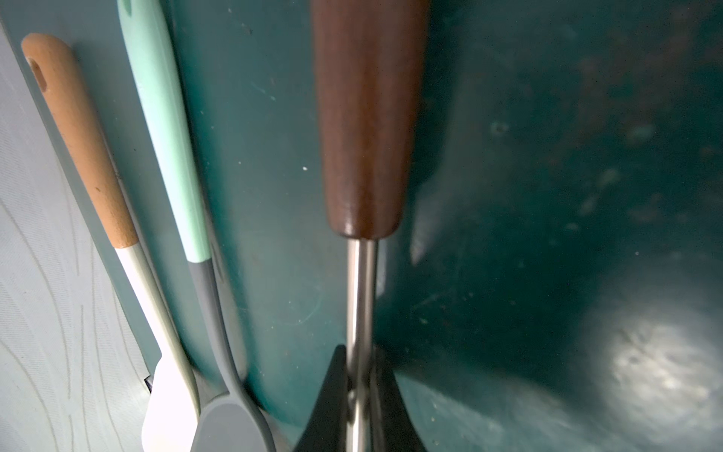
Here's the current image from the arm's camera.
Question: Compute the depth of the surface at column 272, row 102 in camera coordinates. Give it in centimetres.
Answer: 8.0 centimetres

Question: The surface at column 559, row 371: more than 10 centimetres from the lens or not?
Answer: no

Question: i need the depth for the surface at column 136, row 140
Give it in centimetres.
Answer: 14.3 centimetres

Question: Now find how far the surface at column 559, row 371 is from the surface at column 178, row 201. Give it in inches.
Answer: 5.9 inches

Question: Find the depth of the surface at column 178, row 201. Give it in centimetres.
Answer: 11.8 centimetres

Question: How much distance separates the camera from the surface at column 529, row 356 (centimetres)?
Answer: 6.3 centimetres

